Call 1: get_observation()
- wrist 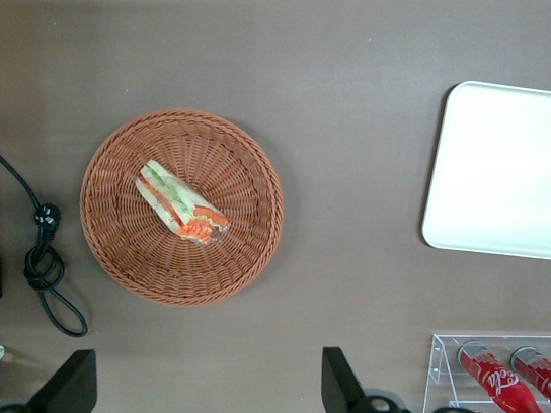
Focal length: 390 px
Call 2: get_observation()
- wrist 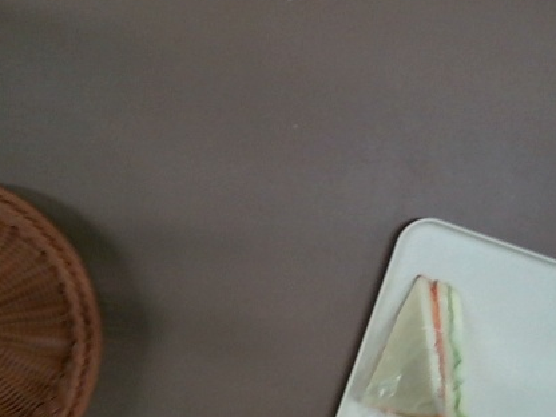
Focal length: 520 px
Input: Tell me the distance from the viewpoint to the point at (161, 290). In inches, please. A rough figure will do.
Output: Roughly 20 inches from the viewpoint.
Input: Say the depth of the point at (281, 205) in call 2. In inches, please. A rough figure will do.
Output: The depth is 20 inches.
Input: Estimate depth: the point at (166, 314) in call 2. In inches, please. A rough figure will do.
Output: It's roughly 20 inches from the lens.
